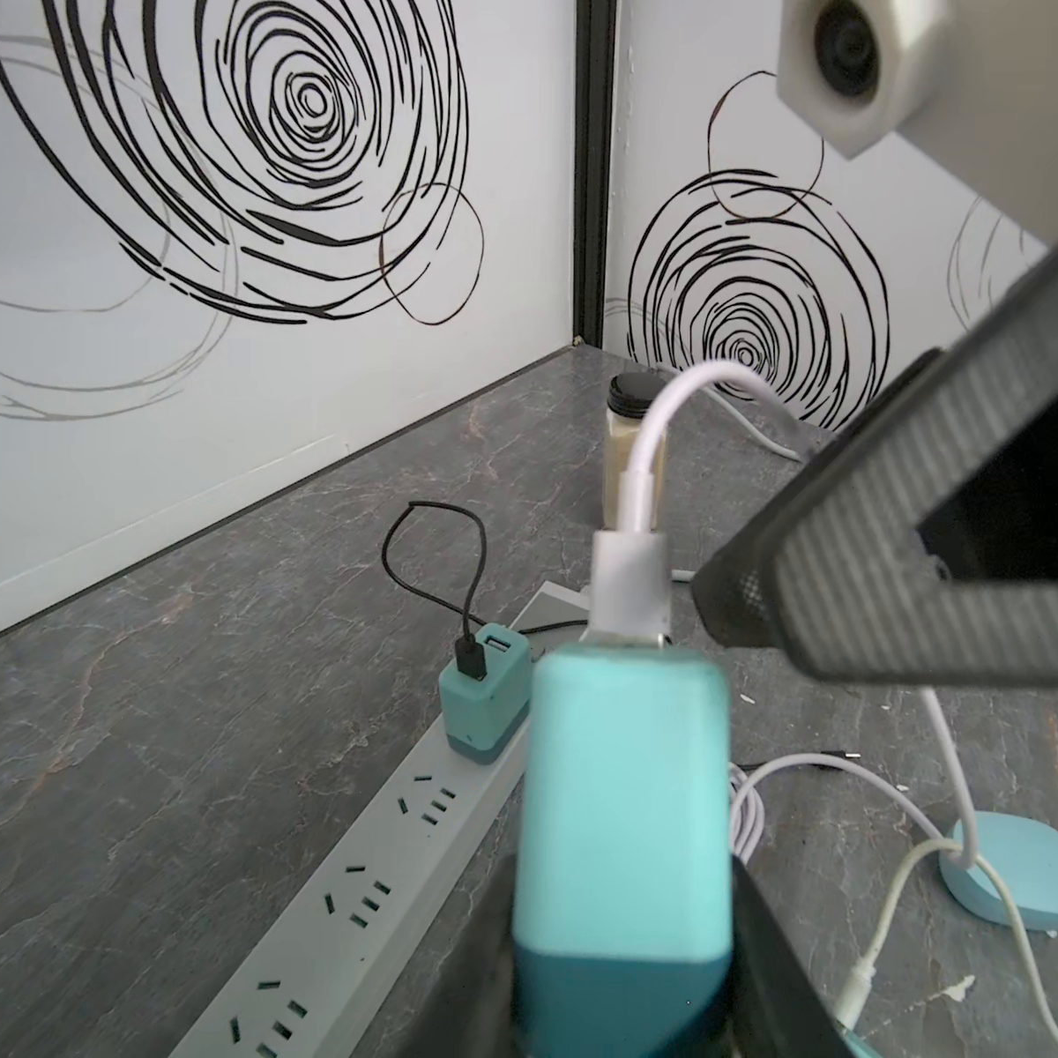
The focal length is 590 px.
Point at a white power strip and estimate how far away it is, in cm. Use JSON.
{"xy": [296, 1004], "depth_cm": 20.8}
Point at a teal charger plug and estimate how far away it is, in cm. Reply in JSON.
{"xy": [484, 707], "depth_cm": 24.9}
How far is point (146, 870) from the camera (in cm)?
26.5
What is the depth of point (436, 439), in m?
0.545
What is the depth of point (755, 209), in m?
0.597
